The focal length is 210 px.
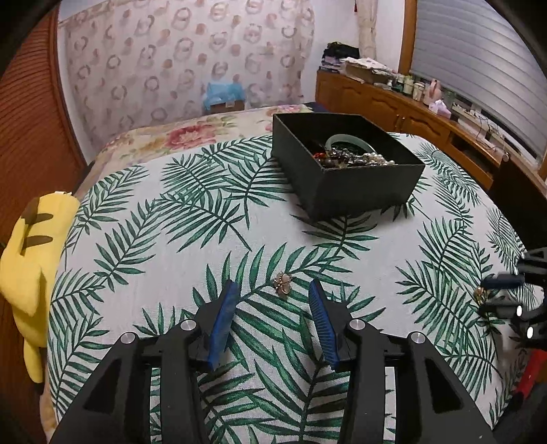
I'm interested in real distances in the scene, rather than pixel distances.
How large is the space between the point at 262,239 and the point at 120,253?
0.135m

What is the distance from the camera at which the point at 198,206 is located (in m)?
0.198

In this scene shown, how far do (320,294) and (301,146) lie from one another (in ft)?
0.403

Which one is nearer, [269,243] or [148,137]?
[269,243]

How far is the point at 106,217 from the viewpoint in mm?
188

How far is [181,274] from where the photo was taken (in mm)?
150

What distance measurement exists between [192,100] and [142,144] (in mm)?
1006

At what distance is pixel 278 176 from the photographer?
0.230 metres

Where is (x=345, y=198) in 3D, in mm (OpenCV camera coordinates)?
(62, -29, 171)

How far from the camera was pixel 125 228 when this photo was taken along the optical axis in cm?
17.8

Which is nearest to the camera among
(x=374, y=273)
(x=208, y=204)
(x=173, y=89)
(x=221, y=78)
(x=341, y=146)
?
(x=374, y=273)

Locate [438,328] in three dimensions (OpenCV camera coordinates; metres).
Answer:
(0.134, 0.078, 0.118)

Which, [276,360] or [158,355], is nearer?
[158,355]

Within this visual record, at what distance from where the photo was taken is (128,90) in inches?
46.81

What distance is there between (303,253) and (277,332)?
66mm

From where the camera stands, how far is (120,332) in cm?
11.3

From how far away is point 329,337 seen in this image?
0.246 ft

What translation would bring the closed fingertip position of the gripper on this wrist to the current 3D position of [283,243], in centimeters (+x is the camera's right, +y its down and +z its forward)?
(0.9, -2.6, 4.2)

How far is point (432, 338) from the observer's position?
113mm

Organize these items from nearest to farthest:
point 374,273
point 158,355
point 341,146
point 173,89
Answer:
point 158,355 < point 374,273 < point 341,146 < point 173,89

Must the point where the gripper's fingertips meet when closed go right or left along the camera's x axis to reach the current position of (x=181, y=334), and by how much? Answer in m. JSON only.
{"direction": "left", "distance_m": 0.035}

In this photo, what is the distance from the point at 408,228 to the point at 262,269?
15.4 centimetres

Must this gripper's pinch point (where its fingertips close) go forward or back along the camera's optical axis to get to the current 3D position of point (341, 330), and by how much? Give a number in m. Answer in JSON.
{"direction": "back", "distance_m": 0.055}

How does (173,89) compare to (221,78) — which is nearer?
(173,89)

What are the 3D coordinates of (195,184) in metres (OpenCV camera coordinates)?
(-0.088, -0.054, 0.221)

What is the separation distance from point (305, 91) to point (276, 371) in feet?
7.805

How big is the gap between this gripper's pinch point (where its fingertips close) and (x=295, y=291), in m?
0.022
